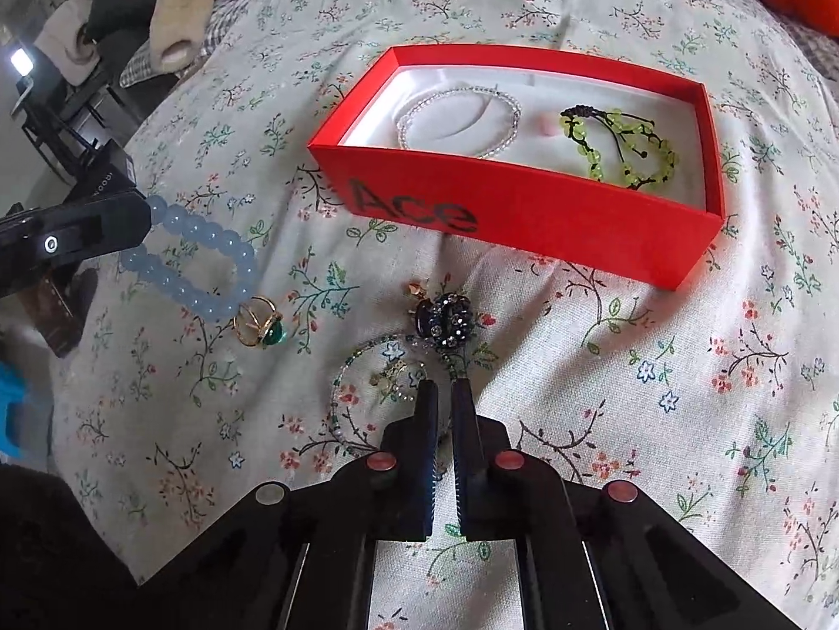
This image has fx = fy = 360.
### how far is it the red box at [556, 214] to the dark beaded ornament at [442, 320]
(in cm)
6.4 centimeters.

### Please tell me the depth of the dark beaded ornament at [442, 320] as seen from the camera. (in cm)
15.2 centimeters.

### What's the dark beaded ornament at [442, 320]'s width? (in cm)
2.5 centimeters.

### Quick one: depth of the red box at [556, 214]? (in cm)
13.4 centimeters.

